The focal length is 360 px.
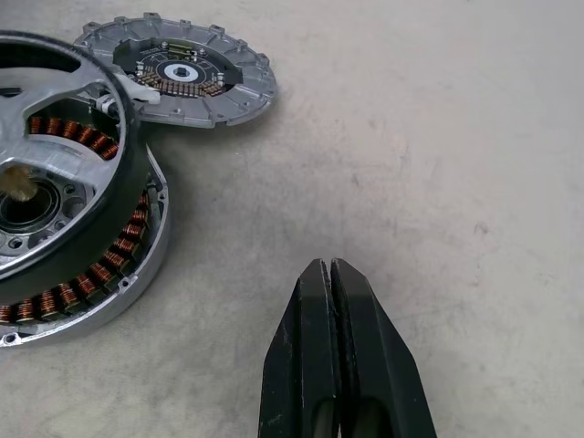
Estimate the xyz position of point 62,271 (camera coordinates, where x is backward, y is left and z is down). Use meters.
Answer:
(-0.091, 0.058, 0.013)

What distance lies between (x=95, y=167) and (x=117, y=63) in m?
0.06

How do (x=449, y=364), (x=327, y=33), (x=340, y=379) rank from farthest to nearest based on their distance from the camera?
(x=327, y=33)
(x=449, y=364)
(x=340, y=379)

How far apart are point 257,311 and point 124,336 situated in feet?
0.14

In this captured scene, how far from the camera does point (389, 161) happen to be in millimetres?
179

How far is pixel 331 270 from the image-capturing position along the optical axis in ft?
0.31

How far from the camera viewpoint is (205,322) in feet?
0.40

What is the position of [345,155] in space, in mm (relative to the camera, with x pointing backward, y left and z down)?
(-173, -28, -30)

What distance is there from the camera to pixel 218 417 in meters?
0.11

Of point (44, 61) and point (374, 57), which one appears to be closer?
point (44, 61)

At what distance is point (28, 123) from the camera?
10.3cm

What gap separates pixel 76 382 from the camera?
0.10 meters

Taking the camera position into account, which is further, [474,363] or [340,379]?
[474,363]

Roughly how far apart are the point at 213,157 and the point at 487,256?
0.14m

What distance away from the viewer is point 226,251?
135 millimetres

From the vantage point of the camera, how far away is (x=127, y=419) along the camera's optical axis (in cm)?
10.4

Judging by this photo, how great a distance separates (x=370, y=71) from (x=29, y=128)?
0.17 m

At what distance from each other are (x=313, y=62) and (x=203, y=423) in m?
0.17

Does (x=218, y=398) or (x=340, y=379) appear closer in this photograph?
(x=340, y=379)

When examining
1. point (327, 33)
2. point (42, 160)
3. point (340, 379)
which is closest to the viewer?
point (340, 379)

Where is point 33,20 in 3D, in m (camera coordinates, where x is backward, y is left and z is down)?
(-0.157, 0.112, -0.088)

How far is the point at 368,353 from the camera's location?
65mm
